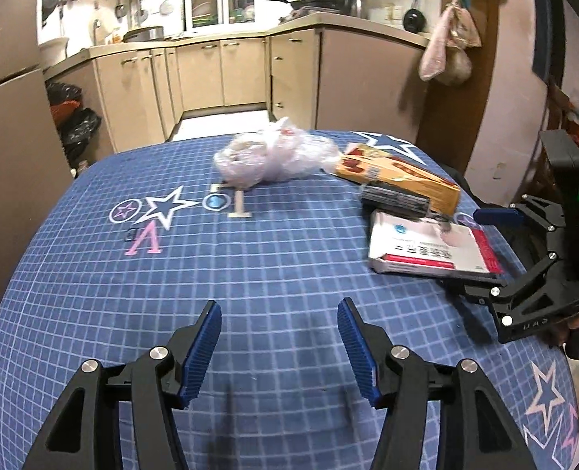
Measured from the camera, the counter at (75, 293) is 15.1 cm away.
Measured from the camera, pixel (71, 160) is 60.7 cm away.
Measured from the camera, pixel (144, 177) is 28.1 cm away.
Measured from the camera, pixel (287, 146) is 23.7 cm away.
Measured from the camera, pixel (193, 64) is 174.8 cm away.
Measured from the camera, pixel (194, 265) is 18.2 cm away.
